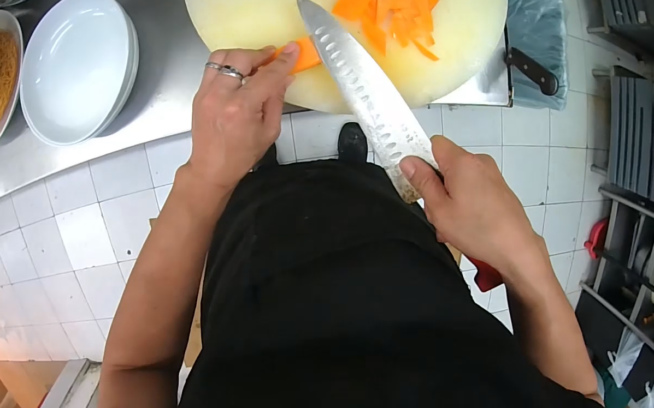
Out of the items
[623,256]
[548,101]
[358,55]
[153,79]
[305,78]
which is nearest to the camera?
[358,55]

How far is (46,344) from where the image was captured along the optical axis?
1.23 metres

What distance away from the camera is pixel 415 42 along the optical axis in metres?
0.33

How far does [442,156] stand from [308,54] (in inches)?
6.19

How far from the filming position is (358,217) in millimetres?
316

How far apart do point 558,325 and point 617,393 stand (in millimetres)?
1955

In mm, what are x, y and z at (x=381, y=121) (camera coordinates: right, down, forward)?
(50, -77, 300)

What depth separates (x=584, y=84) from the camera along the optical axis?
1.22m

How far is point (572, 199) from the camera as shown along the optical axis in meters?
1.34

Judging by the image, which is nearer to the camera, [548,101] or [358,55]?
[358,55]

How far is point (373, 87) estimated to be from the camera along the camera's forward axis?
11.51 inches

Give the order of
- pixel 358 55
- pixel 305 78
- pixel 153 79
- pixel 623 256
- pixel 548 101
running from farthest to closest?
1. pixel 623 256
2. pixel 548 101
3. pixel 153 79
4. pixel 305 78
5. pixel 358 55

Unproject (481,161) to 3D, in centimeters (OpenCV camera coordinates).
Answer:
(12.8, -4.0, 25.9)

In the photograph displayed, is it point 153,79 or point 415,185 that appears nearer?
point 415,185

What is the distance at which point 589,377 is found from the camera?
0.23 metres

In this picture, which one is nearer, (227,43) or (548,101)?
(227,43)

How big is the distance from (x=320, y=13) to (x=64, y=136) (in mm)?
351

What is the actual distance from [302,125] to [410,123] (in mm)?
937

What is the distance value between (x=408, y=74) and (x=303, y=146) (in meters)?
0.88

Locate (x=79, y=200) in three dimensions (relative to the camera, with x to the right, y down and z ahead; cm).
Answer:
(-102.2, -6.6, 112.6)

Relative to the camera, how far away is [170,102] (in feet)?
1.35

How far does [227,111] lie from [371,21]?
179mm

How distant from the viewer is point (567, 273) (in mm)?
1459
